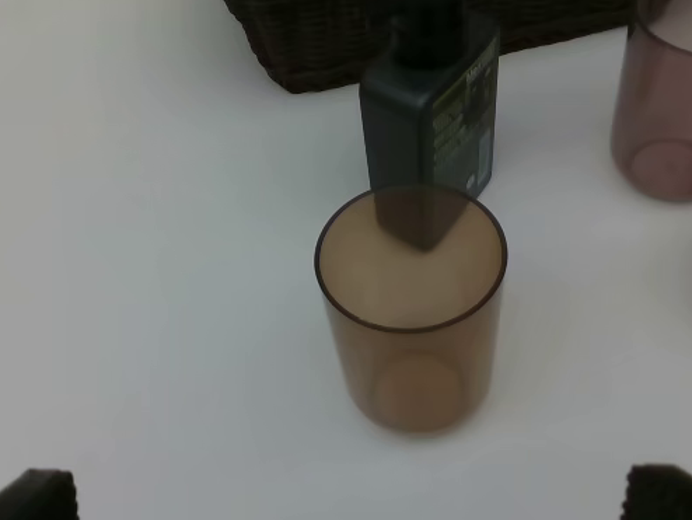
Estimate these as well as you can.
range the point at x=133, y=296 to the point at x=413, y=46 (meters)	0.195
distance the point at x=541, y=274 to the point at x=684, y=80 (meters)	0.108
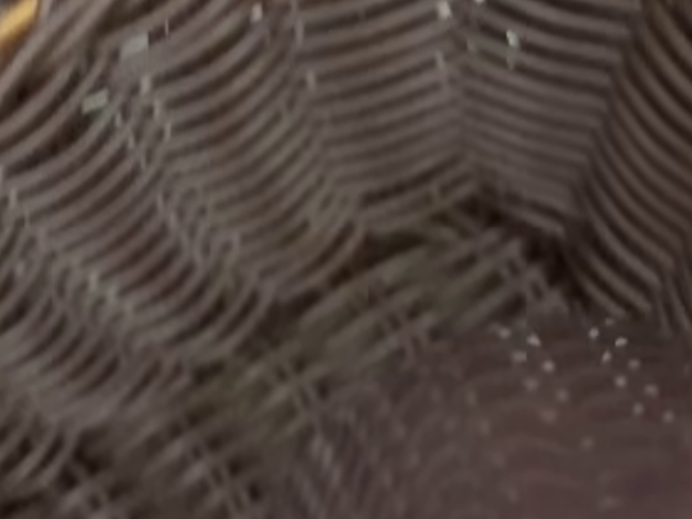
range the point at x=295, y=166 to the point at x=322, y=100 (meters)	0.014
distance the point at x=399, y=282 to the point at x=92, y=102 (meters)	0.078
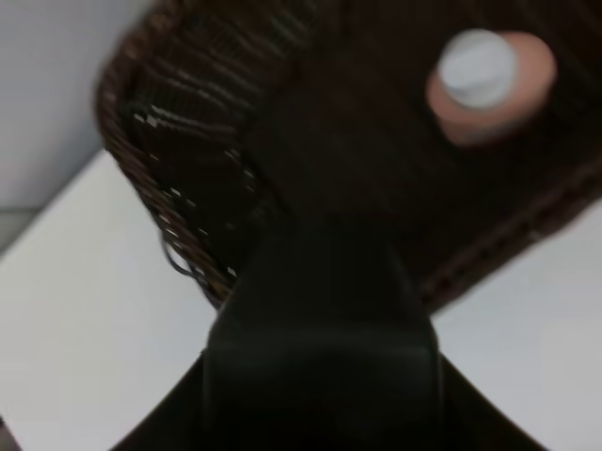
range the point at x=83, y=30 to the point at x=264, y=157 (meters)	0.127
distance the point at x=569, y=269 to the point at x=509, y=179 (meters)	0.064
